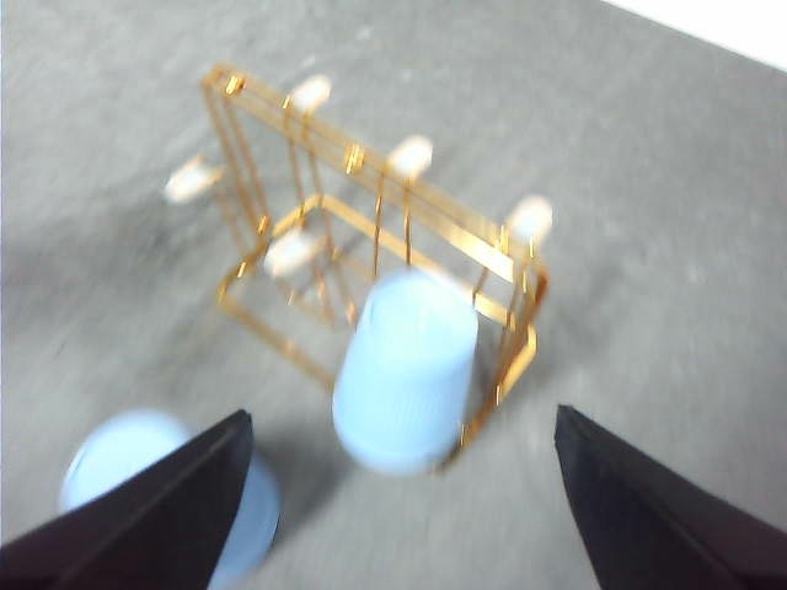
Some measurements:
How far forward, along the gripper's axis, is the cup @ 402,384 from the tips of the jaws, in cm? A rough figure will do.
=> 12 centimetres
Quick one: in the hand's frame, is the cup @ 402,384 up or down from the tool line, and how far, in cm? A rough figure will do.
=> down 6 centimetres
